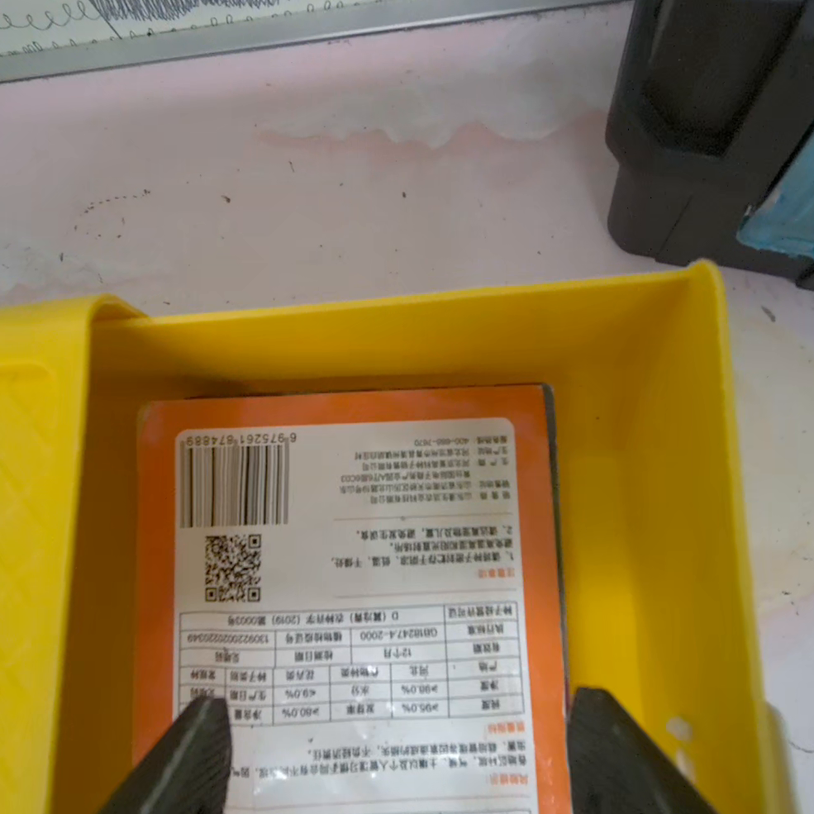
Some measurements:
Along the camera's viewing axis, the orange-edged seed bag at pixel (356, 608) is 5.7 inches out.
Relative to the gripper, the orange-edged seed bag at pixel (356, 608) is on the left.
